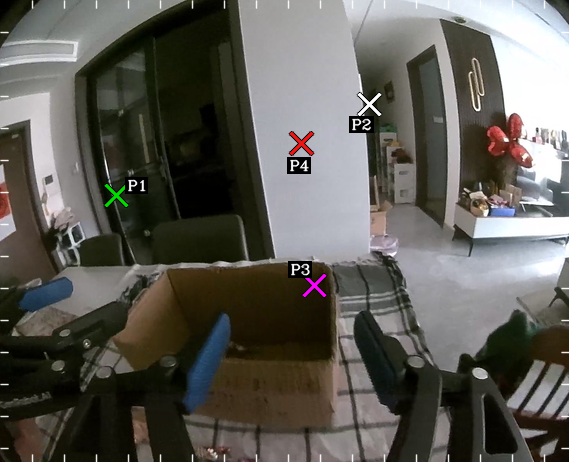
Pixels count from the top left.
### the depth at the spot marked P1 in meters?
Around 1.62 meters.

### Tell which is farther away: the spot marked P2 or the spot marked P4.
The spot marked P2.

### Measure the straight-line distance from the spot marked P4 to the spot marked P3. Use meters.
Around 1.08 meters.

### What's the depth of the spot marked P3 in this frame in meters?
Around 0.29 meters.

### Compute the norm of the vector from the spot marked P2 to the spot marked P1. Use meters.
Around 4.10 meters.

